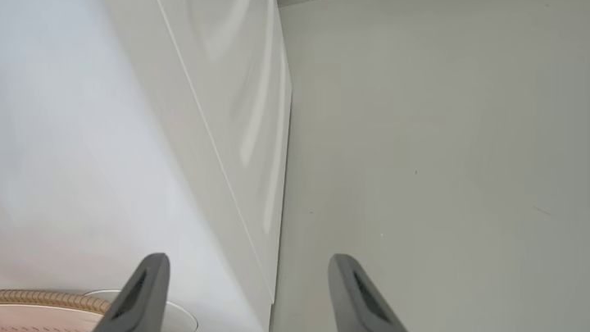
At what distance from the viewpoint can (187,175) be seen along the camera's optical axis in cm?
20.9

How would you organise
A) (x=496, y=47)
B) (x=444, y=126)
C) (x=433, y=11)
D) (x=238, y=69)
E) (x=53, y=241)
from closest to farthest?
(x=53, y=241) < (x=238, y=69) < (x=444, y=126) < (x=496, y=47) < (x=433, y=11)

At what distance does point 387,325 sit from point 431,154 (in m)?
0.47

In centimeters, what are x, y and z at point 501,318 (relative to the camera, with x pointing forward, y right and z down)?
(36.5, 17.7, 13.3)

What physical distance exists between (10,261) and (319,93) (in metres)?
0.49

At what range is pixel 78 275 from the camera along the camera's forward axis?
0.28 meters

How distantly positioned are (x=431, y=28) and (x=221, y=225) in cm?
61.2

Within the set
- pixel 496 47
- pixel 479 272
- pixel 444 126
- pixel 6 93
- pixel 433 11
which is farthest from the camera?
pixel 433 11

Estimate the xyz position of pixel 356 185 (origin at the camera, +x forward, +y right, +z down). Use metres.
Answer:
(0.507, 0.073, 0.026)

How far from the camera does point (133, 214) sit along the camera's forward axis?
0.743 ft

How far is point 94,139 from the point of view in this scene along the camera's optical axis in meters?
0.19

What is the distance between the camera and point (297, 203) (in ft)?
1.63

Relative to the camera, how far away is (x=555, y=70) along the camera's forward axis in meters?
0.60

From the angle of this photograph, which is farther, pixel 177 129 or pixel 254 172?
pixel 254 172

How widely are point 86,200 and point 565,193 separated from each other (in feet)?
1.51

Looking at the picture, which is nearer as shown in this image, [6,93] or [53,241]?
[6,93]

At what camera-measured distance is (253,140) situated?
0.36 m

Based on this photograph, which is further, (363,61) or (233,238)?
(363,61)

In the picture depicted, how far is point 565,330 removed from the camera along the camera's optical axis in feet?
1.15

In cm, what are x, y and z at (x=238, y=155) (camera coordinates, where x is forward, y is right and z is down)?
(30.7, -4.3, -0.8)

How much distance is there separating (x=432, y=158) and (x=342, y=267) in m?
0.45

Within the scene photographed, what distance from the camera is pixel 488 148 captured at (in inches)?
20.23

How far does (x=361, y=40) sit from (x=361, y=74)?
0.344 feet
